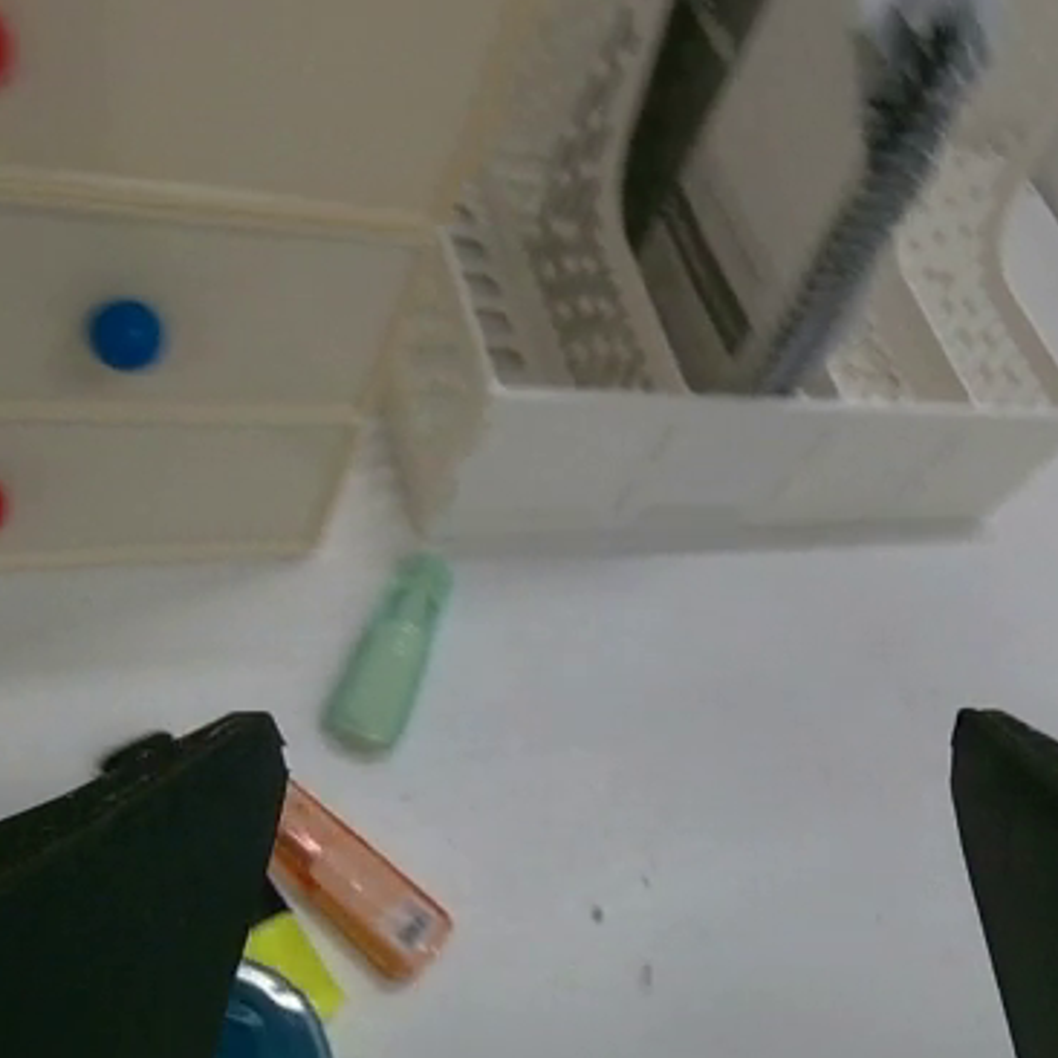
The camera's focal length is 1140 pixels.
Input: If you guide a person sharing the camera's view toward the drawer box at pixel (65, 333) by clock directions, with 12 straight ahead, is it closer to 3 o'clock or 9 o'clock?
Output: 9 o'clock
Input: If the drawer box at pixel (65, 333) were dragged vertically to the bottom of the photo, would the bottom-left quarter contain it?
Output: yes
